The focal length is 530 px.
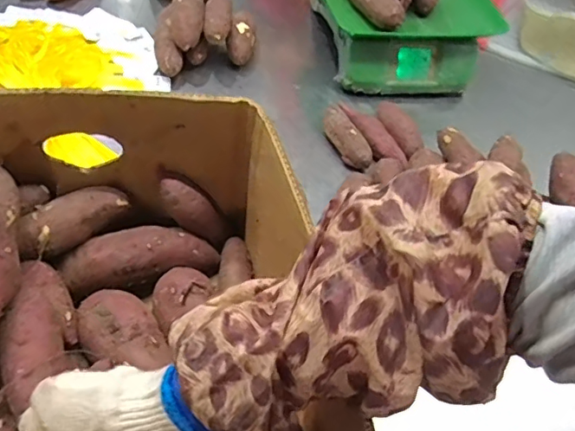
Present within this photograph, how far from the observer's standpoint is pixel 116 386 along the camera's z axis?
35.0 cm

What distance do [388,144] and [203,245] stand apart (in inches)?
13.41

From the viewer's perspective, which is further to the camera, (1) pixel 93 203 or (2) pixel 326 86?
(2) pixel 326 86

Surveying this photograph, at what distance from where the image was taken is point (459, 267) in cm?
25.7

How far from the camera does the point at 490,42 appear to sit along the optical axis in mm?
1023

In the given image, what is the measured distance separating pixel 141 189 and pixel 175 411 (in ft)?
0.976

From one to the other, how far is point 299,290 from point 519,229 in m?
0.119

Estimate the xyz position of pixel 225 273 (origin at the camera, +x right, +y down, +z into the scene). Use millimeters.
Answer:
(-67, 63, 567)

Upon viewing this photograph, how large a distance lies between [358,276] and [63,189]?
1.261 feet

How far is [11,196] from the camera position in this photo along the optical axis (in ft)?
1.609

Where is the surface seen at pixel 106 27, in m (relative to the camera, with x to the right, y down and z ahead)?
(-0.298, -0.309, 0.864)

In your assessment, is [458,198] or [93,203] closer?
[458,198]

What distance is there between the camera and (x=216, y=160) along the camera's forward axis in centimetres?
55.3

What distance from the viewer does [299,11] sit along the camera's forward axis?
110.5 cm

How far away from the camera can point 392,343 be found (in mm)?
277

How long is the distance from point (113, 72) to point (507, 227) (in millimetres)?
712

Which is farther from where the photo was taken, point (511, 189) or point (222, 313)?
point (222, 313)

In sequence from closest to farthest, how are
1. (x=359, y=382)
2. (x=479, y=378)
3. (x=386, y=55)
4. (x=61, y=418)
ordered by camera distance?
1. (x=479, y=378)
2. (x=359, y=382)
3. (x=61, y=418)
4. (x=386, y=55)

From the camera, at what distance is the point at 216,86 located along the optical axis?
82.8 centimetres

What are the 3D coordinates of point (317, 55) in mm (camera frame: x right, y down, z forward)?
(53, -287, 953)

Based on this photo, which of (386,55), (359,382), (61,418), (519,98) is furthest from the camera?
(519,98)

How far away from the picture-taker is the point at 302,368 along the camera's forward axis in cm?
29.2

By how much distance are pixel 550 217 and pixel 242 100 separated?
0.315 m
